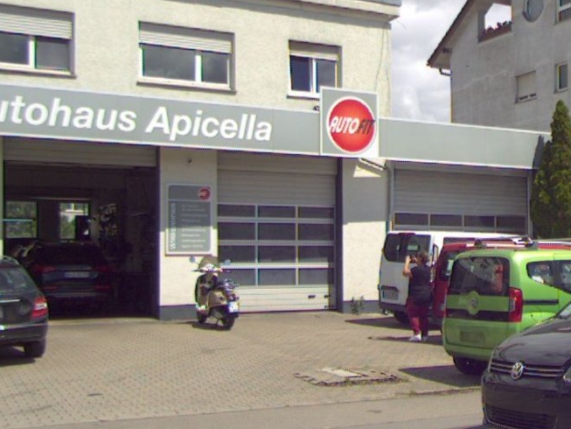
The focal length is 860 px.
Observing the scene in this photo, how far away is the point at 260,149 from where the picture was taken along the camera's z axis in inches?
787

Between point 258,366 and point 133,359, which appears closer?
point 258,366

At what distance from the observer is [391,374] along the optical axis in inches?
442

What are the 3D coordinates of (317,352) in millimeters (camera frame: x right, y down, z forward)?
(519, 2020, 13205)

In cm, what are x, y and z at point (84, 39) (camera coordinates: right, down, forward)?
(-397, -339, 1848)

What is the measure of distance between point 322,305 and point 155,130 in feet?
18.0

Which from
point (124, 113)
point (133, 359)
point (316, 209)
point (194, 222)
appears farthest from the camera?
point (316, 209)

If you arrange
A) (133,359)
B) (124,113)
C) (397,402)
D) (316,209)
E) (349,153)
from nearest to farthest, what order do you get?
(397,402) < (133,359) < (124,113) < (349,153) < (316,209)

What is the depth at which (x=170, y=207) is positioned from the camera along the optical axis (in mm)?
18960

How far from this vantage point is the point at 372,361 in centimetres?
1200

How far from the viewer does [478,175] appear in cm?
2202

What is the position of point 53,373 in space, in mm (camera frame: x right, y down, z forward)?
(-2901, 1962, 11562)

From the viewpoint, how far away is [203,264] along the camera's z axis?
17.9 meters

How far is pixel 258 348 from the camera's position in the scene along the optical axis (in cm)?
1364

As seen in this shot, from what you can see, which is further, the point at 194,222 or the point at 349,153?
the point at 349,153

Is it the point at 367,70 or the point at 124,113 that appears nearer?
the point at 124,113

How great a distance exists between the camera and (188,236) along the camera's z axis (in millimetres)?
19020

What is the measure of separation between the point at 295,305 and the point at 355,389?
10043mm

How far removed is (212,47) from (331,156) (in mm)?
4099

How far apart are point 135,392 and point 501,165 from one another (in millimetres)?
14652

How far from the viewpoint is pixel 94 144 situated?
1875 cm

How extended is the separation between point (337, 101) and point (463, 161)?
419cm

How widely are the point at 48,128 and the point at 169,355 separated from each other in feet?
20.6
